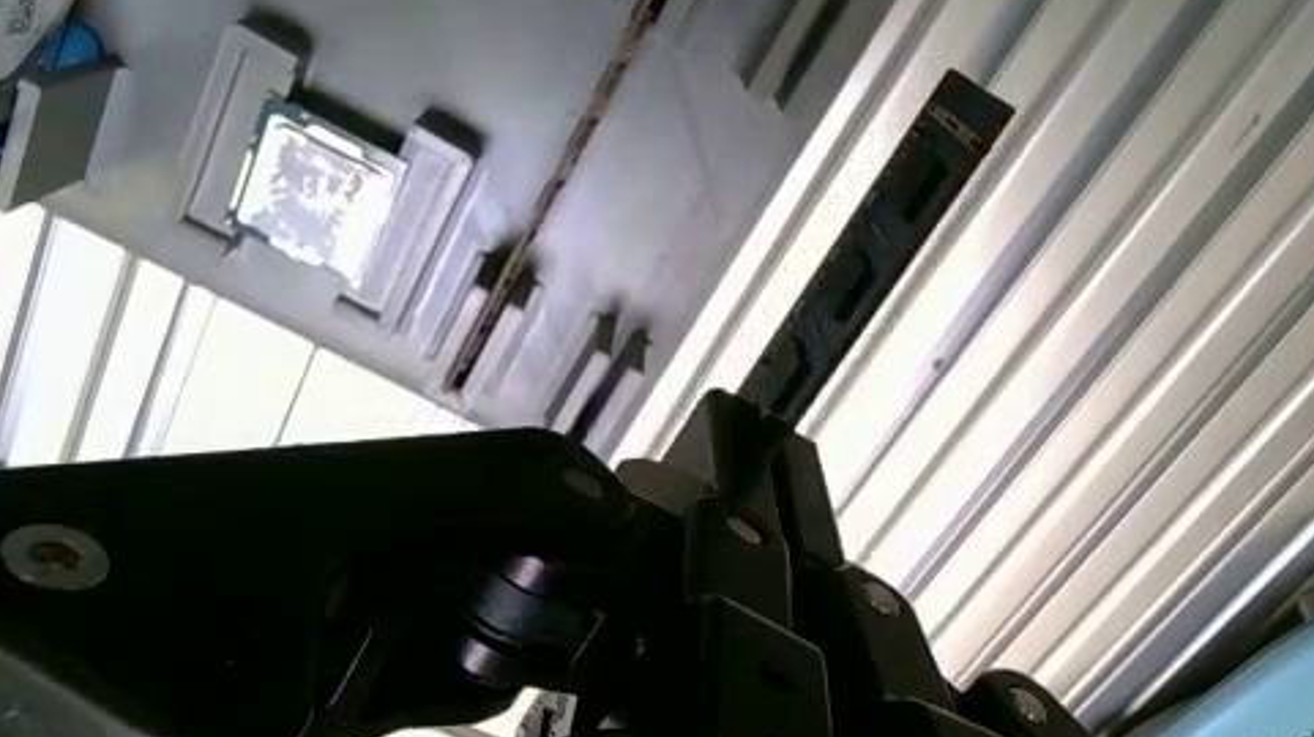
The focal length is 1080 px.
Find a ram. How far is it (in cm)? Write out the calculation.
Location: (875, 236)
Edge pixels: (767, 411), (983, 88)
Span in pixels = √((983 - 767)² + (411 - 88)²) = 389 px
True span ≈ 5.1 cm
Distance from the camera = focal length × true span / span in pixels = 1080 × 5.1 / 389 = 14.2 cm
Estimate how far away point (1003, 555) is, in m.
0.35
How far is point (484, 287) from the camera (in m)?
0.28
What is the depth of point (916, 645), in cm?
11.6
